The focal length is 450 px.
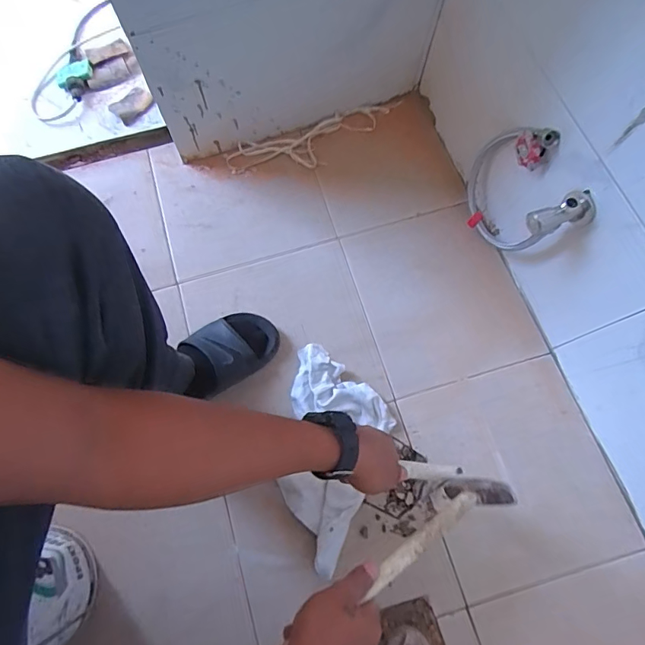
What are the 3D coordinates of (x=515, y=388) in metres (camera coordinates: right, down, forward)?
(0.309, 0.104, 0.743)

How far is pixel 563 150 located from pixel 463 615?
64.8 centimetres

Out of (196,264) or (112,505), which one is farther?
(196,264)

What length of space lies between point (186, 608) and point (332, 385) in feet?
1.254

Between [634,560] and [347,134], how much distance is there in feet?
2.776

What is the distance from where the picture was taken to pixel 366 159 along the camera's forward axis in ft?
2.832

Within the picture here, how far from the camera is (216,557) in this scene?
67.1cm

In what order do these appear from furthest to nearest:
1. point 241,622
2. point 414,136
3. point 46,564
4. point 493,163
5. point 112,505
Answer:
point 414,136 > point 493,163 > point 241,622 > point 46,564 > point 112,505

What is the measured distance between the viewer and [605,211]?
0.552 metres

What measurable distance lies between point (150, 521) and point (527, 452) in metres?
0.588

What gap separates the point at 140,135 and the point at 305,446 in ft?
2.468

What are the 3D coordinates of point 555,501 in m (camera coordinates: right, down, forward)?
(0.350, 0.269, 0.710)

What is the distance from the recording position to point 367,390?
2.343ft

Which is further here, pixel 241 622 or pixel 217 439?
pixel 241 622

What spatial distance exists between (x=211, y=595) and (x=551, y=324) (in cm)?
66.6

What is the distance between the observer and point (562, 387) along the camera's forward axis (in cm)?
75.0

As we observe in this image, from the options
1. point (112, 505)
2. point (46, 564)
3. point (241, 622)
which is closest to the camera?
point (112, 505)

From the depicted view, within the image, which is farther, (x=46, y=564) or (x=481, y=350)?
(x=481, y=350)

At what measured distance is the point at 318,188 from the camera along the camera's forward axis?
2.763ft

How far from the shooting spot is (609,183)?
20.95 inches

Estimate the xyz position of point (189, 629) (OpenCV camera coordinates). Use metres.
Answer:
(-0.192, 0.435, 0.646)

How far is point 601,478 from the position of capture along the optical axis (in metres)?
0.716

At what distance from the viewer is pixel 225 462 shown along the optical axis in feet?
1.236
